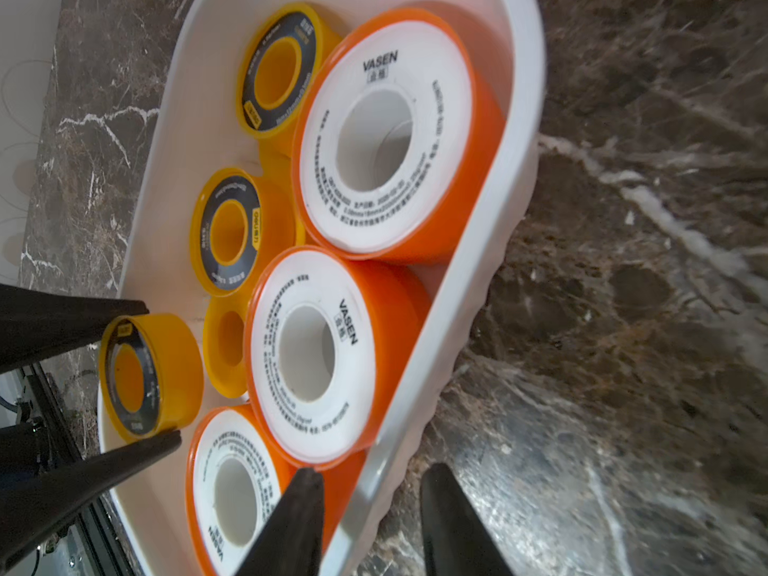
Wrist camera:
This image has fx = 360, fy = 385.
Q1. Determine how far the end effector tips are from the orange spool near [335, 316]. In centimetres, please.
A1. Around 4.7cm

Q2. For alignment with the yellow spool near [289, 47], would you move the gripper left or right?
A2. Left

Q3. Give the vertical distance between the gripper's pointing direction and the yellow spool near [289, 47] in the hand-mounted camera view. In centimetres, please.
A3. Up by 10.3cm

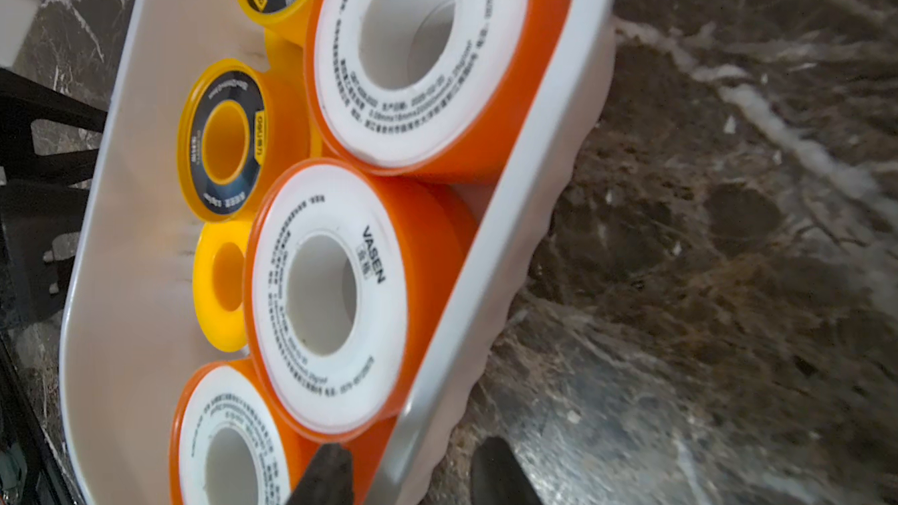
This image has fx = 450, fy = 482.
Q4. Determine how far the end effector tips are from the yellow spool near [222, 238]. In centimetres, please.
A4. Around 13.5cm

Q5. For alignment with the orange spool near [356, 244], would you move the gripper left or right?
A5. Left

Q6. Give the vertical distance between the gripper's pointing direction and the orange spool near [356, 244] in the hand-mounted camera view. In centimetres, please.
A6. Up by 2.7cm

